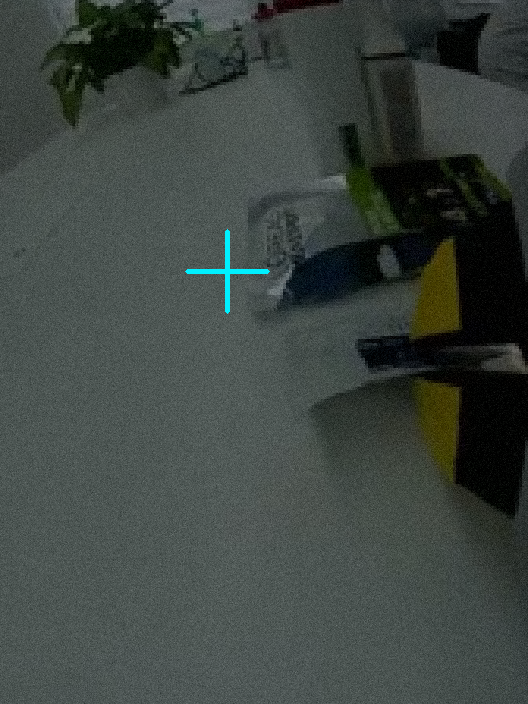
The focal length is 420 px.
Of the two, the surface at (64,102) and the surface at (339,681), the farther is the surface at (64,102).
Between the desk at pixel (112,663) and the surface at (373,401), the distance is 115 millimetres.
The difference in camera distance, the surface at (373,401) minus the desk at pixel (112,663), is 49 millimetres.
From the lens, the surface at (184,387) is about 164 millimetres away.
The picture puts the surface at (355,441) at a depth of 128 millimetres.
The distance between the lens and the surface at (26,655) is 91 millimetres.
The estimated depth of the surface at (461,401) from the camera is 88 millimetres.
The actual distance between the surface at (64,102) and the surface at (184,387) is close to 1167 millimetres.
